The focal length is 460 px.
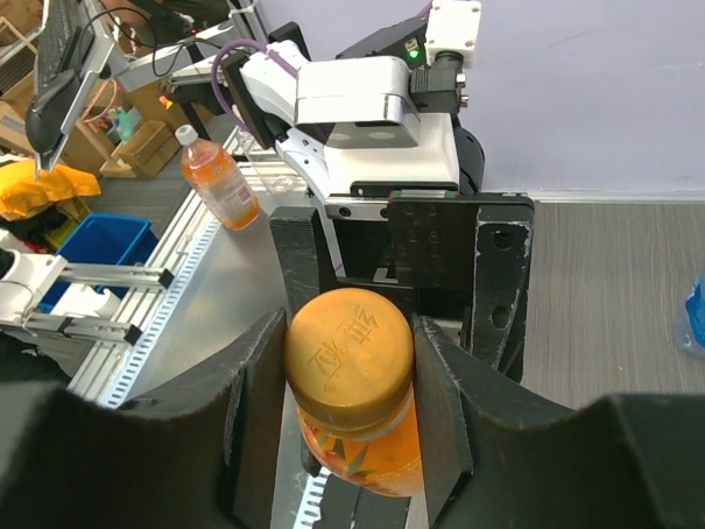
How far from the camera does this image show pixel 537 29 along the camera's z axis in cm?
58.0

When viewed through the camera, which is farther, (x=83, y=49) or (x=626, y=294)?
(x=626, y=294)

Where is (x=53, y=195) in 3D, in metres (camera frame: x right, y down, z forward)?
(-1.369, -0.316, 2.092)

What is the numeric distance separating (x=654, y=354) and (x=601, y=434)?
59.9 cm

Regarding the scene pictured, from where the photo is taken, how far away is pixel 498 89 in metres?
0.662

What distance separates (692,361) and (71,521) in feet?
2.088

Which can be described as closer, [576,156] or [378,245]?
[378,245]

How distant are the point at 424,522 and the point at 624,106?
60.0 centimetres

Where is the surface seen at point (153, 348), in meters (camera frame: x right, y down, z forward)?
(-0.328, 0.139, 0.753)

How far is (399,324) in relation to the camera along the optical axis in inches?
5.23

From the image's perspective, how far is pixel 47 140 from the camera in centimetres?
52.5

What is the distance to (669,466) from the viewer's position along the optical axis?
0.033 meters

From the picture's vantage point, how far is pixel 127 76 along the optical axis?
27.05 inches

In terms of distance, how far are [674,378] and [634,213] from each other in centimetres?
25.3

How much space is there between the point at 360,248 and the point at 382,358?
11.2 cm

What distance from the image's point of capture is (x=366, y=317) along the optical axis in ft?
0.437

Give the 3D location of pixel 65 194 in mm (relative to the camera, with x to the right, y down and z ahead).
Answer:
(-1347, -331, 2151)

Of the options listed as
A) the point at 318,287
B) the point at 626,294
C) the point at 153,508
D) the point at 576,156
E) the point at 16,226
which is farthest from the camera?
the point at 16,226

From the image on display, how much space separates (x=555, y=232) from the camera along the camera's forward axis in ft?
2.202

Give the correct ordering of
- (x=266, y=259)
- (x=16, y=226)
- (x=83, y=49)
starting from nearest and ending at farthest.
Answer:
(x=83, y=49) < (x=266, y=259) < (x=16, y=226)

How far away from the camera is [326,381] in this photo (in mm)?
125

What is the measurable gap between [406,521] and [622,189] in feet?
1.948
